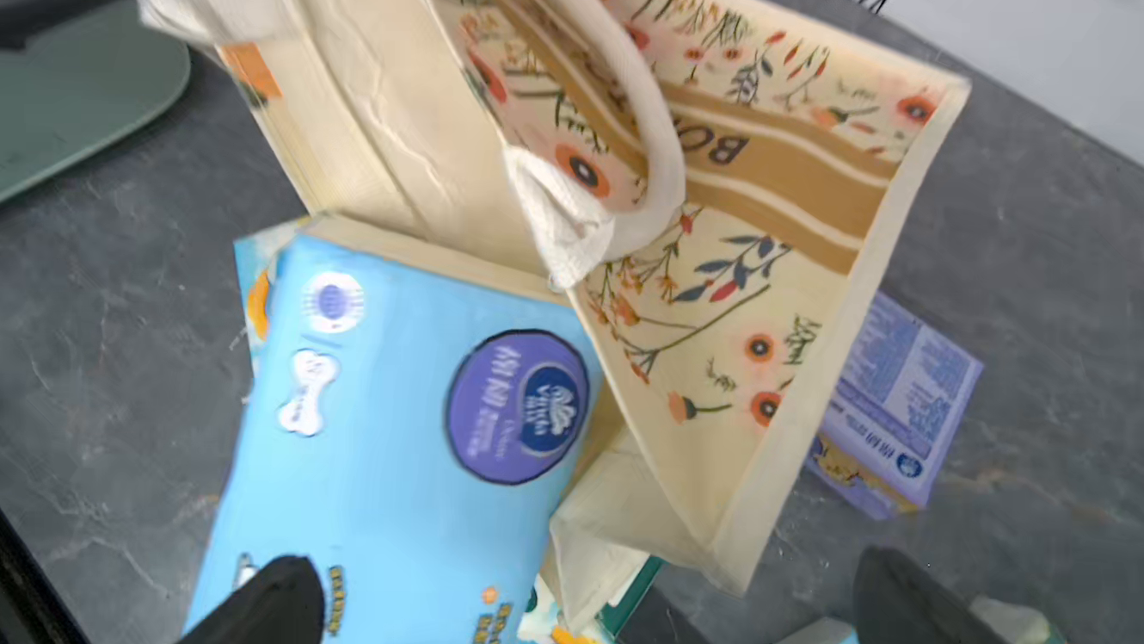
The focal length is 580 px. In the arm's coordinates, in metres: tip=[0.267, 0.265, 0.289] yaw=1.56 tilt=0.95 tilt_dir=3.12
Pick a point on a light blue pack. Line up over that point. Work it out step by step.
Light blue pack: pixel (428, 380)
Spot straight below the gripper: (579, 581)
Gap right in the picture ≈ -0.047 m
Gap up in the picture ≈ 0.049 m
Picture right, in the arm's axes = (cos(yaw), sin(yaw)) = (cos(1.56), sin(1.56)) = (0.011, 1.000)
Picture up, in the arm's axes = (-sin(yaw), cos(yaw)) = (-1.000, 0.011)
Move = gap right × picture right + gap up × picture up = -0.047 × (0.011, 1.000) + 0.049 × (-1.000, 0.011) = (-0.050, -0.046) m
New position = tip + move = (0.267, 0.265) + (-0.050, -0.046) = (0.217, 0.219) m
Distance to move = √((-0.050)² + (-0.046)²) = 0.068 m
Lined up before the move (within 0.02 m)? 0.068 ≥ 0.02, so no
